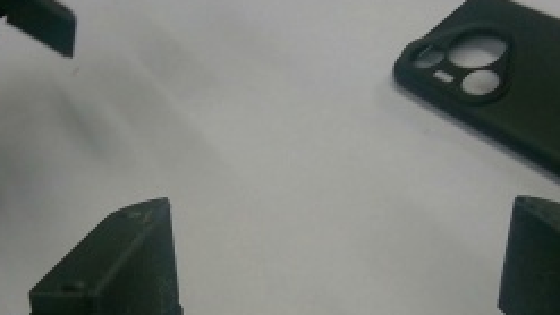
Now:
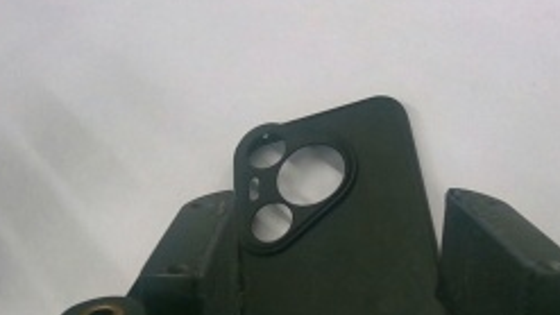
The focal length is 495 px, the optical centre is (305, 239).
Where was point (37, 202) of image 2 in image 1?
[145, 102]
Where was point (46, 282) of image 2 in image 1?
[151, 157]
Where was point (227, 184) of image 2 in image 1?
[308, 94]
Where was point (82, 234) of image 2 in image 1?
[183, 125]
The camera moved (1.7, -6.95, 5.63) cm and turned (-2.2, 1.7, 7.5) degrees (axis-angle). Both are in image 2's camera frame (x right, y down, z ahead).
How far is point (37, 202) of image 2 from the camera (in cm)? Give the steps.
Match in image 1: (145, 102)
Lens distortion: small
Without the rotation = (145, 102) rotated by (2.2, -1.7, -7.5) degrees = (109, 103)
Disparity in y = 103 − 202 = -99 px
Pixels from centre = 103 − 239 = -136 px
Depth = (focal length × move down − pixels from centre × move ahead) ÷ disparity = (495 × (-6.95) − (-136) × 5.63) ÷ (-99) = (-3440.25 − (-765.68)) ÷ (-99) = -2674.57 ÷ (-99) = 27.0 cm
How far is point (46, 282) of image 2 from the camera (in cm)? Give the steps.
Match in image 1: (151, 157)
Lens distortion: small
Without the rotation = (151, 157) rotated by (2.2, -1.7, -7.5) degrees = (123, 159)
Disparity in y = 159 − 282 = -123 px
Pixels from centre = 159 − 239 = -80 px
Depth = (focal length × move down − pixels from centre × move ahead) ÷ disparity = (495 × (-6.95) − (-80) × 5.63) ÷ (-123) = (-3440.25 − (-450.4)) ÷ (-123) = -2989.85 ÷ (-123) = 24.3 cm
